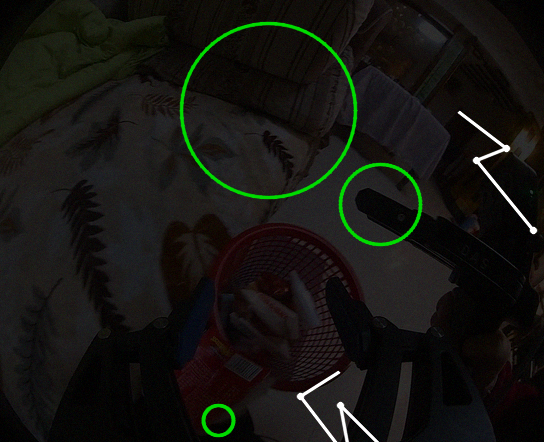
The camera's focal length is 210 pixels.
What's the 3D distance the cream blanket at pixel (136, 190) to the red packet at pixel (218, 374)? ~22.6 cm
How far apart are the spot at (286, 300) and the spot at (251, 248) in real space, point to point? ~10.9 cm
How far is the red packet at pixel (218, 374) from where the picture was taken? ~13.8 cm
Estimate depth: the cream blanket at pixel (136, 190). ~22.2 cm
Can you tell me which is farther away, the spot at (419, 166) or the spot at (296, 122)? the spot at (419, 166)
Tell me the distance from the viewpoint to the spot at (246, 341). ~26.0 cm
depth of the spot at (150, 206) ~22.0 cm
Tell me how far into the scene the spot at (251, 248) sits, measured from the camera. ~27.4 cm
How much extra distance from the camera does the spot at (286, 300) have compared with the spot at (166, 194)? ~7.6 cm
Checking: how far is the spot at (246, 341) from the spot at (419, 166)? ~195.5 cm
